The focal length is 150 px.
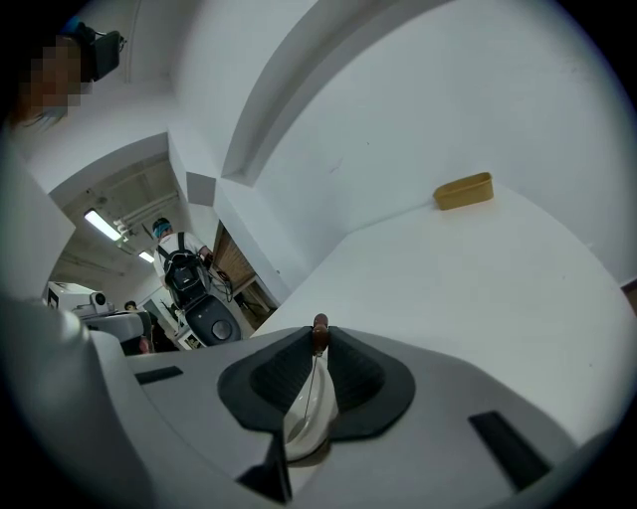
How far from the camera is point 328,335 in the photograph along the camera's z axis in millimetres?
101

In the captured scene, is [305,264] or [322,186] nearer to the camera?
[322,186]

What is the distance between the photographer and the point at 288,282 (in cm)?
107.6

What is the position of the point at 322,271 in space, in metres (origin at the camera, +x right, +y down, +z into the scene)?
(0.009, 0.064, 0.490)

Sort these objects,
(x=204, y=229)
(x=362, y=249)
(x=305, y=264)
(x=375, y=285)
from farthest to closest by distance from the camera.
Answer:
1. (x=204, y=229)
2. (x=305, y=264)
3. (x=362, y=249)
4. (x=375, y=285)

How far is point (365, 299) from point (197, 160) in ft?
4.39

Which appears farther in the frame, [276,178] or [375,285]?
[276,178]

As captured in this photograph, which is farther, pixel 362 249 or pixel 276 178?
pixel 276 178

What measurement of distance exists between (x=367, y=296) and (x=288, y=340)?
0.21m

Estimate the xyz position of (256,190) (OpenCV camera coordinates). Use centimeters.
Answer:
(-47.1, -45.9, 101.4)

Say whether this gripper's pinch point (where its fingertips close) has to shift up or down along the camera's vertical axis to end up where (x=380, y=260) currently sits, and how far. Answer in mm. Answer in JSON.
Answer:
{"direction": "up", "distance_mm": 33}

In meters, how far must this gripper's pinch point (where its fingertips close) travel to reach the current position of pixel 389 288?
0.19

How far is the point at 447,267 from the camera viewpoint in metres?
0.20

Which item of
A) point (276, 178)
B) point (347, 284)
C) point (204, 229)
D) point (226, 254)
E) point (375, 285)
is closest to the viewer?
point (375, 285)

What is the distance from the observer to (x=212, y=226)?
66.36 inches

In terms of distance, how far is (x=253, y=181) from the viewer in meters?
0.98

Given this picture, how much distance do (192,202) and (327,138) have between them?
1.31 meters

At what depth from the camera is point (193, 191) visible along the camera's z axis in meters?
0.96

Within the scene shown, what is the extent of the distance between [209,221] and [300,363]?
2163 mm

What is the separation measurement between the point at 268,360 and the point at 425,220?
0.47 meters

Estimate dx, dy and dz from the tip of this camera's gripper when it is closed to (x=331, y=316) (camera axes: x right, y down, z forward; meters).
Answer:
(0.029, 0.069, 0.165)

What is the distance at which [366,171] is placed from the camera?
0.53 meters

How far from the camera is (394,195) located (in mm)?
513

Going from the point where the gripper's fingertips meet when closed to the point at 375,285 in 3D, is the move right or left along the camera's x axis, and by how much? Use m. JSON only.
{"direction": "right", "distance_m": 0.115}

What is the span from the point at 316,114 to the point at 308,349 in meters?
0.77

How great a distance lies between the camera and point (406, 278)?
24.3cm

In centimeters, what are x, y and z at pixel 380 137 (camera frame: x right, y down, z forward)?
(21.1, -40.2, 43.0)
